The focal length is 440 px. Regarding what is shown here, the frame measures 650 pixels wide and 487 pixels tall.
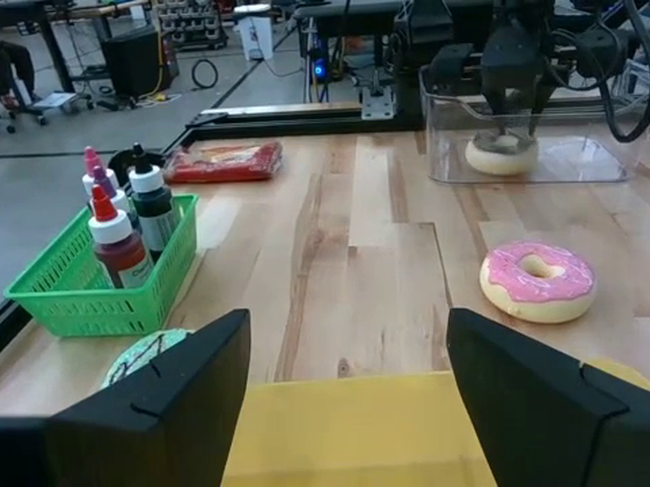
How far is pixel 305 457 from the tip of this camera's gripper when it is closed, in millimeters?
170

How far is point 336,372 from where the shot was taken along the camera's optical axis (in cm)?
30.4

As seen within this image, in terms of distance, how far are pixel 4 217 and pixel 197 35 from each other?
383.4cm

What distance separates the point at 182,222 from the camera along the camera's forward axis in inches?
15.24

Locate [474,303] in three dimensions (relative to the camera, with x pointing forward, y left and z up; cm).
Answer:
(35.4, -11.9, -4.8)

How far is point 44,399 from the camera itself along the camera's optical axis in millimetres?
299

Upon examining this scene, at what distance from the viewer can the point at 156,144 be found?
10.387ft

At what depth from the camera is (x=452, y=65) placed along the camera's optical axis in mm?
484

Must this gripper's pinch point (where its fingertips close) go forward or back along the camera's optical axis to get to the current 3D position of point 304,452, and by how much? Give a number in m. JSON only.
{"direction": "forward", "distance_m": 0.133}

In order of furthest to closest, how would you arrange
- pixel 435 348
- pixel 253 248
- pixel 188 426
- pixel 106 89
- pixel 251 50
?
pixel 251 50, pixel 106 89, pixel 253 248, pixel 435 348, pixel 188 426

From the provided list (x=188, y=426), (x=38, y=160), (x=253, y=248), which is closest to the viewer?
(x=188, y=426)

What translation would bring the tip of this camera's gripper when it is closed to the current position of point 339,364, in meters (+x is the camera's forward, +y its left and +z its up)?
(0.201, -0.003, -0.066)

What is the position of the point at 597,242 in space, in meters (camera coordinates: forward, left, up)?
(0.411, -0.253, 0.000)

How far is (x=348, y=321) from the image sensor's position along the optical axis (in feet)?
1.139

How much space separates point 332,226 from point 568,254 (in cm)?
22.1

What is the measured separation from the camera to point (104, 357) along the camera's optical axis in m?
0.328

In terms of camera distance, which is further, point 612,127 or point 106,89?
point 106,89

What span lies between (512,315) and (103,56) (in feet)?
15.038

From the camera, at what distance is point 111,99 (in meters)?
4.072

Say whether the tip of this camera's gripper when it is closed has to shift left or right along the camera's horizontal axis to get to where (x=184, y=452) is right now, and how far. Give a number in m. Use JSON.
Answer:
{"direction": "left", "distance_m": 0.028}

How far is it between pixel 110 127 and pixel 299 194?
3.641 meters

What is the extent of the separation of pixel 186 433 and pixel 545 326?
32.2cm

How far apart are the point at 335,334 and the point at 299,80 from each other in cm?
435.8

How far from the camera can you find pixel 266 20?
5005 mm

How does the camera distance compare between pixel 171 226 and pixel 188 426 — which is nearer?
pixel 188 426

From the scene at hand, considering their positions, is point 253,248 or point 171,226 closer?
point 171,226

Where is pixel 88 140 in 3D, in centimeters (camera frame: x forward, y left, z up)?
(338.7, 185.8, 81.4)
